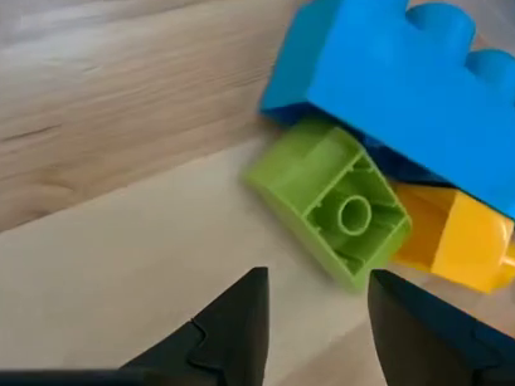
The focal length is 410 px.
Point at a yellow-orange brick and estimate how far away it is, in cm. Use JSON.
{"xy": [461, 244], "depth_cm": 14.9}
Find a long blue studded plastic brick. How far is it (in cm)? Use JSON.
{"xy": [423, 98], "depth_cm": 13.2}
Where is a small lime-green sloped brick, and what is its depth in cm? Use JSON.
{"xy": [335, 214], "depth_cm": 13.1}
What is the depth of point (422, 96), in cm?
13.2
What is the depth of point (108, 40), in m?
0.115
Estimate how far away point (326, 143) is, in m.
0.126
